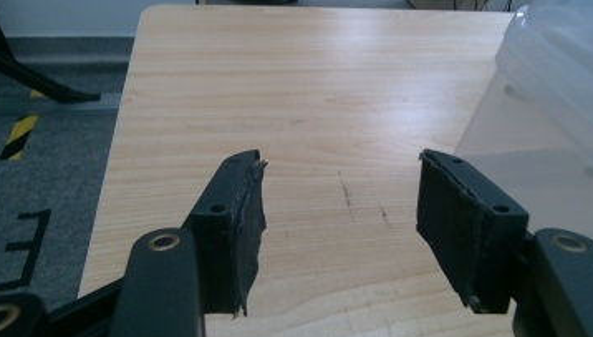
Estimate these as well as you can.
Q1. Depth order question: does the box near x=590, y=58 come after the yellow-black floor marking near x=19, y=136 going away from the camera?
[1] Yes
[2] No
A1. 2

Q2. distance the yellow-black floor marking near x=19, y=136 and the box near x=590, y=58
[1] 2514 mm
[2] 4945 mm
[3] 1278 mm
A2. 3

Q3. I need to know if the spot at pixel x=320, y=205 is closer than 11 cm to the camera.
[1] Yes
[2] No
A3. 2

